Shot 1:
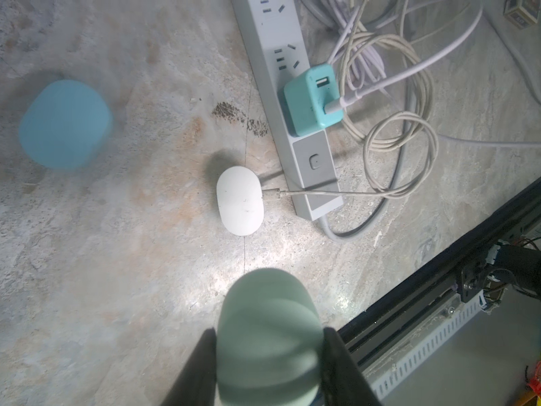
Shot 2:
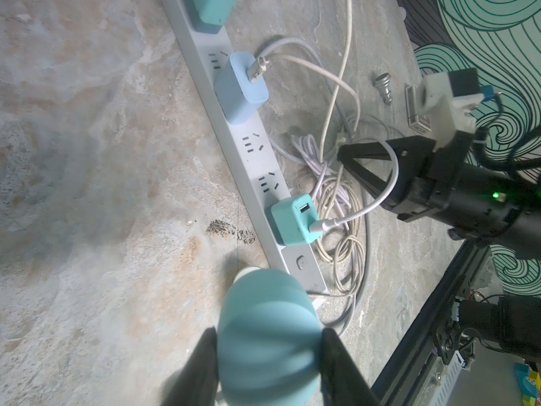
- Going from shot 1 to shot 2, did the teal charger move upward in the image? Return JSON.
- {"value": "no"}
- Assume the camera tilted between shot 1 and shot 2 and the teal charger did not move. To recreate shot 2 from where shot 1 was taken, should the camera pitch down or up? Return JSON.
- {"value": "up"}
